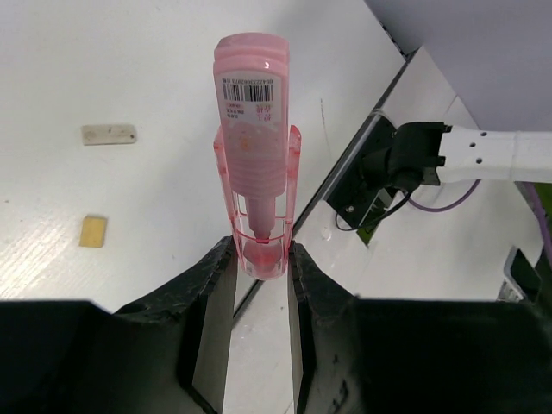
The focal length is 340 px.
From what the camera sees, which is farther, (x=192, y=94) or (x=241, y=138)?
(x=192, y=94)

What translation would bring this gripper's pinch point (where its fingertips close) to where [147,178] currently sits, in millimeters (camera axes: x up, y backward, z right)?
(55, -260, -149)

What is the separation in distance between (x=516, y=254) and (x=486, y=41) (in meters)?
0.492

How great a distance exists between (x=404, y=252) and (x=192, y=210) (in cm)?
39.4

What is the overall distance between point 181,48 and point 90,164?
0.617ft

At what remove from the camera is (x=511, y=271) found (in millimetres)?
779

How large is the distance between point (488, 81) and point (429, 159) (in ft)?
1.115

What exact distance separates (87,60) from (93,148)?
0.101 metres

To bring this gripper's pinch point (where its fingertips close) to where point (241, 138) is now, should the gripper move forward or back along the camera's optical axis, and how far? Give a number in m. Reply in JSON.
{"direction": "back", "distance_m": 0.038}

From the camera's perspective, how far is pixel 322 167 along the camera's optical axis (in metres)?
0.536

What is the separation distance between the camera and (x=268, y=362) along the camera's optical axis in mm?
470

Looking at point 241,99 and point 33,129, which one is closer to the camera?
point 241,99

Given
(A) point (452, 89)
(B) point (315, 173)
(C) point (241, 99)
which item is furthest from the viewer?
(A) point (452, 89)

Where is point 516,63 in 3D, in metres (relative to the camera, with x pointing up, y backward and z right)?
(0.254, -0.581, 0.416)

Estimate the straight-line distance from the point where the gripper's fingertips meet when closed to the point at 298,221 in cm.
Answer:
36.9

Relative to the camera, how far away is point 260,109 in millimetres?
103

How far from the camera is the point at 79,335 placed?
0.121ft

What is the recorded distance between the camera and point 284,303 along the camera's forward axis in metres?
0.487

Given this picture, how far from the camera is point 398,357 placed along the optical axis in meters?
0.031

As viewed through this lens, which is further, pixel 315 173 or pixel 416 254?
pixel 416 254

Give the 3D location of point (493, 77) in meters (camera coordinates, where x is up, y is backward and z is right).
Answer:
(0.246, -0.620, 0.403)

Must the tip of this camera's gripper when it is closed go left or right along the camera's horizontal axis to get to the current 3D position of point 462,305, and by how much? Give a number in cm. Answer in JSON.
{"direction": "right", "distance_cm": 2.5}

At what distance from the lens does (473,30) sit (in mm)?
577

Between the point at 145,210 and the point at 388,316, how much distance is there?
408 millimetres

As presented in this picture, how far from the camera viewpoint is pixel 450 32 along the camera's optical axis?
60.0 cm

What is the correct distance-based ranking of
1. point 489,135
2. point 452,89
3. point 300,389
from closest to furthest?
point 300,389 < point 489,135 < point 452,89

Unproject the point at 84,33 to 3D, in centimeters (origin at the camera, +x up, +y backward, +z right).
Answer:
(20.2, -38.2, -21.9)
